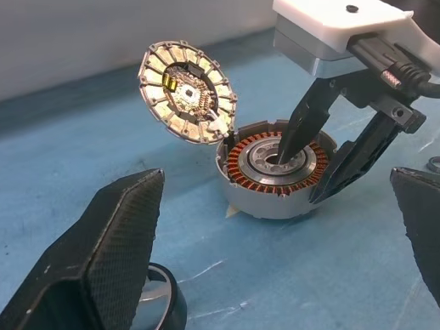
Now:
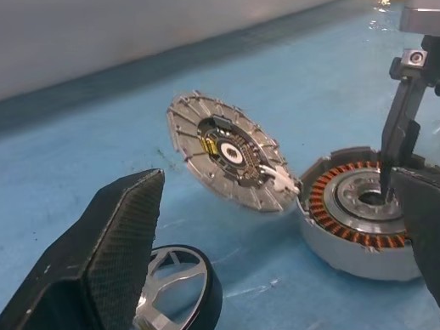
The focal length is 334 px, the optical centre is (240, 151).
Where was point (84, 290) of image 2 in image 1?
on the gripper
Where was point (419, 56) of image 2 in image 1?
moved
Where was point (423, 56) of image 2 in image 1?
moved
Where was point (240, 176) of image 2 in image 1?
moved
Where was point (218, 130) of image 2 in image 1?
moved
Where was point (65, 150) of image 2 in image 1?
[47, 158]
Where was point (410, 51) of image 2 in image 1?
moved
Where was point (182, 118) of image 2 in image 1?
moved
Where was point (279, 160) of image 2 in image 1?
moved
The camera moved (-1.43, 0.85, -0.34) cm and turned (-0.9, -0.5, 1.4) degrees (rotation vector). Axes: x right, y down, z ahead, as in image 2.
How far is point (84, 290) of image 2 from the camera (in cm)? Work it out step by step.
Match in image 1: it moves with the camera, so can't triangulate
Estimated depth ≈ 5.9 cm
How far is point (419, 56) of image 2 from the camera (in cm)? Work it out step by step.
Match in image 1: it moved, so can't triangulate
Estimated depth ≈ 17.1 cm
